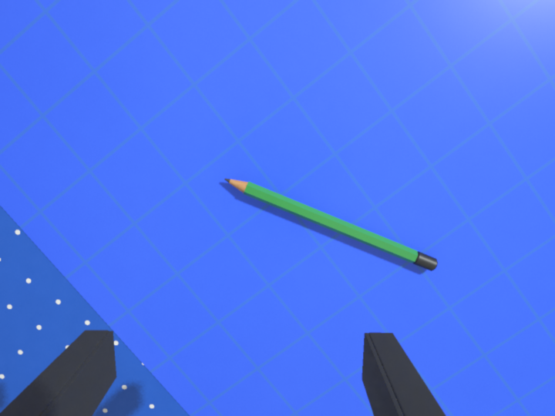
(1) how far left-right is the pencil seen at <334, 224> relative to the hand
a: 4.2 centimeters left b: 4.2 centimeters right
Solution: b: 4.2 centimeters right
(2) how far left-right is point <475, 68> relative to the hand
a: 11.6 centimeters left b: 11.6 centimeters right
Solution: b: 11.6 centimeters right
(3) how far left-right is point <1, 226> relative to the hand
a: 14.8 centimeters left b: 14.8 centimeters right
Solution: a: 14.8 centimeters left
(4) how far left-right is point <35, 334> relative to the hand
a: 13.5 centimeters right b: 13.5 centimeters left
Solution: b: 13.5 centimeters left
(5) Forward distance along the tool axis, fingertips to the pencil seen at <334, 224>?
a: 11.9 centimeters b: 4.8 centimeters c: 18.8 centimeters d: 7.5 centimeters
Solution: a: 11.9 centimeters
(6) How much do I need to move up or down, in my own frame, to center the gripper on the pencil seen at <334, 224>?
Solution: 0.7 centimeters up
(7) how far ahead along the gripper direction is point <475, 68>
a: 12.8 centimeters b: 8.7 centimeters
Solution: a: 12.8 centimeters
